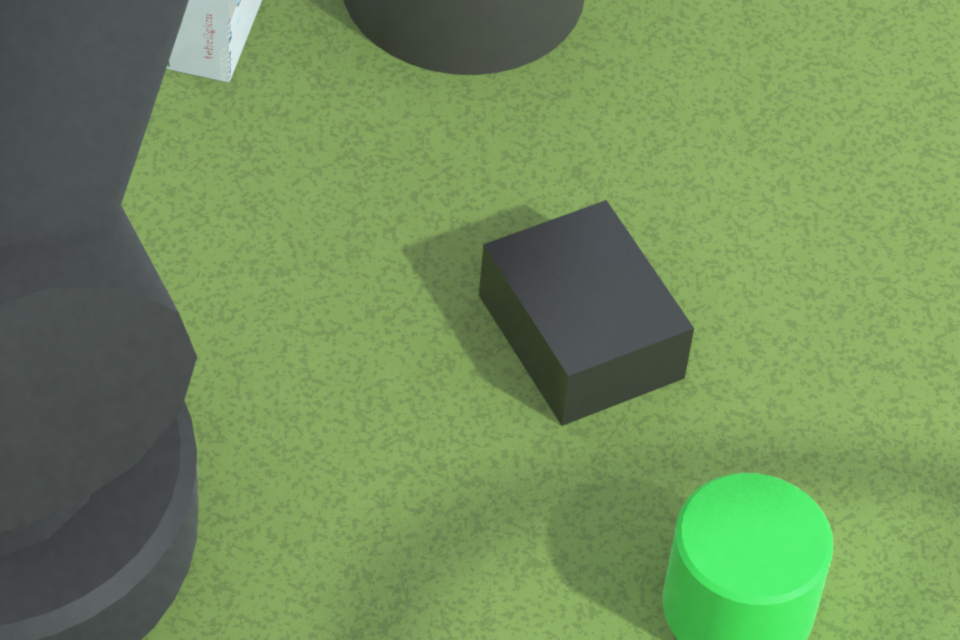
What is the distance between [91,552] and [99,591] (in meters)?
0.01

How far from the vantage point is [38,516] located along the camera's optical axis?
0.70 meters

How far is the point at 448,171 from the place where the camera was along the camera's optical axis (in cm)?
86.8

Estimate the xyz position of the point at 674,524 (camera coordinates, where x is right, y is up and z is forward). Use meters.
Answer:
(0.052, -0.055, 0.796)

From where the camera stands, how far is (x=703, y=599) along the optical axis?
2.461 feet

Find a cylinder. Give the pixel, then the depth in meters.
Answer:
[747, 561], 0.749 meters

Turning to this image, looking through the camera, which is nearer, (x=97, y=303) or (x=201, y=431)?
(x=97, y=303)

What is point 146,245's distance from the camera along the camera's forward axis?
845mm

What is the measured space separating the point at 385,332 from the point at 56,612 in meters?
0.15

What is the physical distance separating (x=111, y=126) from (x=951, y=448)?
288mm

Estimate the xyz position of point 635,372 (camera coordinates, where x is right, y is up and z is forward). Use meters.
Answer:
(0.043, -0.014, 0.811)

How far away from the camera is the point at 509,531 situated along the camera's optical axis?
0.79 metres

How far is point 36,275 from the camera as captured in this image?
2.111 feet

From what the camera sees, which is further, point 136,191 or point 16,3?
point 136,191

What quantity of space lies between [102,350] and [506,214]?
0.22 meters

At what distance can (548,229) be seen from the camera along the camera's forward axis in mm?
827

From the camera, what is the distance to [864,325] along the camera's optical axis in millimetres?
842

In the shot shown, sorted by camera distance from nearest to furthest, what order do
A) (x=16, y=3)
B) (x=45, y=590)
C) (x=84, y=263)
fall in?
(x=16, y=3) → (x=84, y=263) → (x=45, y=590)
